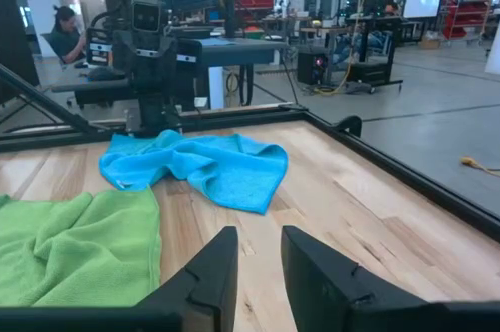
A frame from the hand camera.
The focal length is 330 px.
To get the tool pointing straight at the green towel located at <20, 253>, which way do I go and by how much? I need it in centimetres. Needs 24.9 centimetres to the left and 15.1 centimetres down to point at the green towel located at <20, 253>.
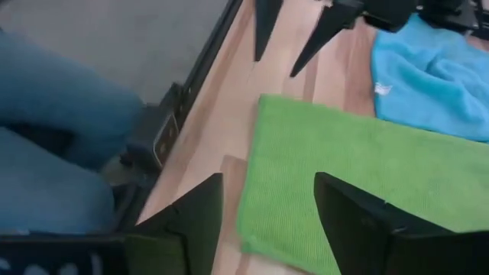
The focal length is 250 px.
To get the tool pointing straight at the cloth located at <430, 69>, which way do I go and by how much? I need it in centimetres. Needs 27.9 centimetres to the right and 2.2 centimetres up to point at the cloth located at <430, 69>.
